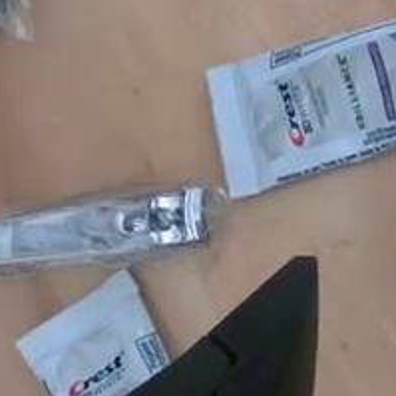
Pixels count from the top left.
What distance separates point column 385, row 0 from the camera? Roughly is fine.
Approx. 16 centimeters

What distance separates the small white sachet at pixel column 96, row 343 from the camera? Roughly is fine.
Approx. 18 centimeters

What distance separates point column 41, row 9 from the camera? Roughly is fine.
Approx. 20 centimeters

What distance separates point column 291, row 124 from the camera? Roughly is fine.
Approx. 16 centimeters

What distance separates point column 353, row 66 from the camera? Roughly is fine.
Approx. 15 centimeters

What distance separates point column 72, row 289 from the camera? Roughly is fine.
Approx. 19 centimeters

